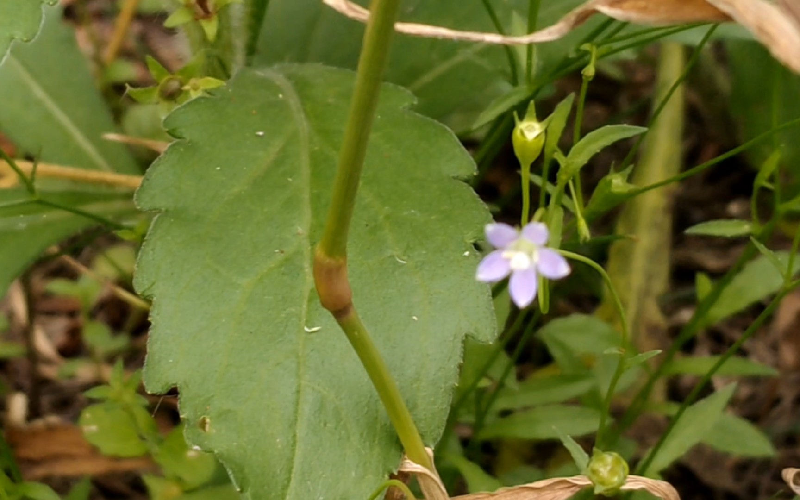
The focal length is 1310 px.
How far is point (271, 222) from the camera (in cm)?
19.9
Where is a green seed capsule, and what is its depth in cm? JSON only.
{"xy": [528, 140], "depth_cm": 17.1}
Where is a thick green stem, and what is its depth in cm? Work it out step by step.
Position in the image: (385, 388)
Edges: (347, 311), (430, 470)
Apparent size = √((430 − 347)² + (470 − 311)²) = 179 px
True size ≈ 2.3 cm
Distance = focal length × true size ÷ apparent size = 1310 × 2.3 ÷ 179 = 16.8 cm
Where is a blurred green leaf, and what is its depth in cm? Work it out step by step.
Position in the image: (543, 422)
Edges: (481, 430), (599, 417)
Apparent size = √((599 − 481)² + (430 − 417)²) = 119 px
True size ≈ 2.0 cm
Distance = focal length × true size ÷ apparent size = 1310 × 2.0 ÷ 119 = 22.0 cm
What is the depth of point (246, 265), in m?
0.194
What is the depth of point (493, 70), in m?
0.240
